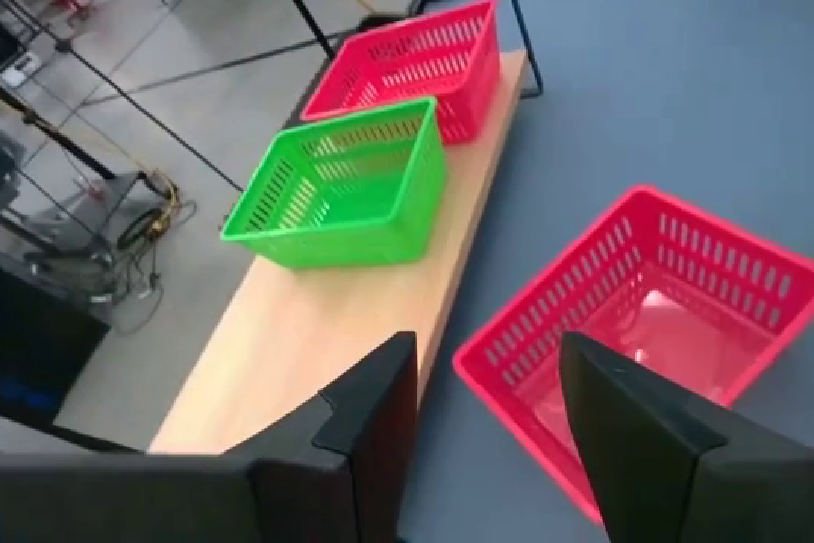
Input: Suppose a robot must pull the red basket at (695, 298), not push it, so it ends up further off-centre in the image. Which side of the red basket at (695, 298) should the gripper hold, right or left?
Output: right
Input: Suppose a robot must pull the red basket at (695, 298), not push it, so it ends up further off-centre in the image. Which side of the red basket at (695, 298) should the gripper hold, left or right?
Output: right
